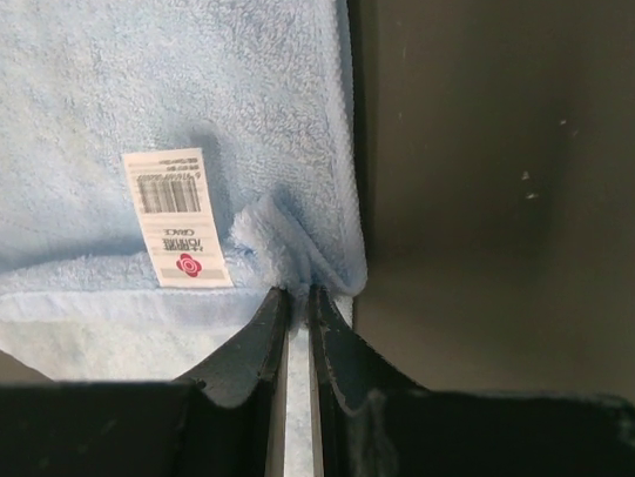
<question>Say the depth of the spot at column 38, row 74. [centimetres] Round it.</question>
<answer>Depth: 18 centimetres.</answer>
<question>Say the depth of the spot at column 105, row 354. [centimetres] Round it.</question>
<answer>Depth: 25 centimetres.</answer>
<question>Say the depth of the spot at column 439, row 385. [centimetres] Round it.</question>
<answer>Depth: 15 centimetres.</answer>
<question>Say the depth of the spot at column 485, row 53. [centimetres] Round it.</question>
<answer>Depth: 11 centimetres.</answer>
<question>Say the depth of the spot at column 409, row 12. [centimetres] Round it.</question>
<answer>Depth: 11 centimetres.</answer>
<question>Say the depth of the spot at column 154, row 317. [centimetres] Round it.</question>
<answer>Depth: 19 centimetres.</answer>
